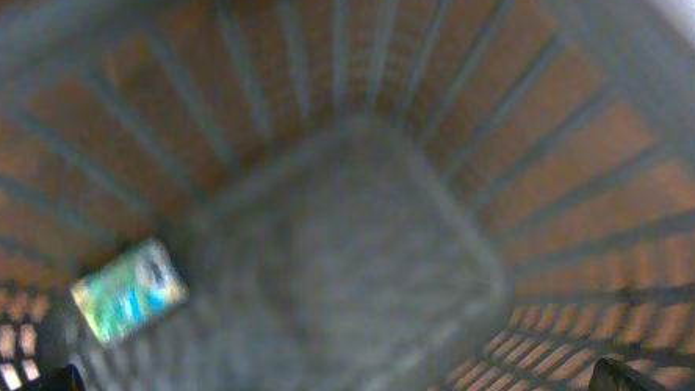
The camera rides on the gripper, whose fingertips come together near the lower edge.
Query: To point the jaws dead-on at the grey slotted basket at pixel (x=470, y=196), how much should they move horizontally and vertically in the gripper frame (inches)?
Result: The gripper should go 4 inches right and 4 inches down.
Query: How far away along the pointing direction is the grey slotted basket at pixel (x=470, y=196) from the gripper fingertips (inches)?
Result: Roughly 12 inches.
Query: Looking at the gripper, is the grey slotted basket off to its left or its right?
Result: The answer is right.
